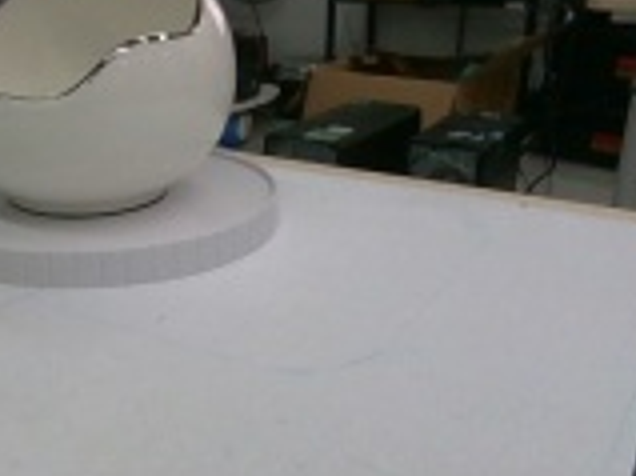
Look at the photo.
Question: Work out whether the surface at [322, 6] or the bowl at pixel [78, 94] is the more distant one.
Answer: surface at [322, 6]

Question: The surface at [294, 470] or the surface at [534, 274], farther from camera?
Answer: surface at [534, 274]

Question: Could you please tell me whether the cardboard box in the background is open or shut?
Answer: It looks open.

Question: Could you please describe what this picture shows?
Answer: A rounded, pale vessel with a wavy rim stands on a round, light grey disc on a pale table, with dark boxy objects, a cardboard box and shelving blurred in the background.

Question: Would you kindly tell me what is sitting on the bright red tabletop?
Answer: The tabletop is actually white or pale grey, and a rounded pale vessel with a wavy, dark-edged rim sits on a round disc there.

